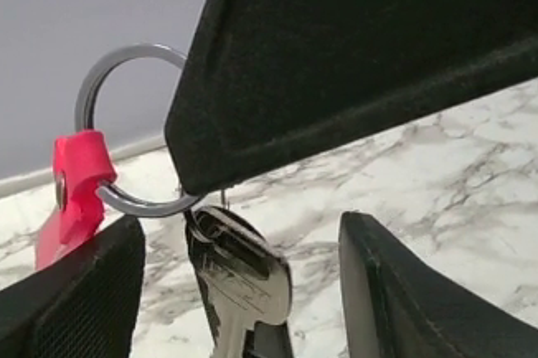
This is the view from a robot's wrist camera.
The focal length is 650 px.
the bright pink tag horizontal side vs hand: Left
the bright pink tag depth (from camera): 0.121 meters
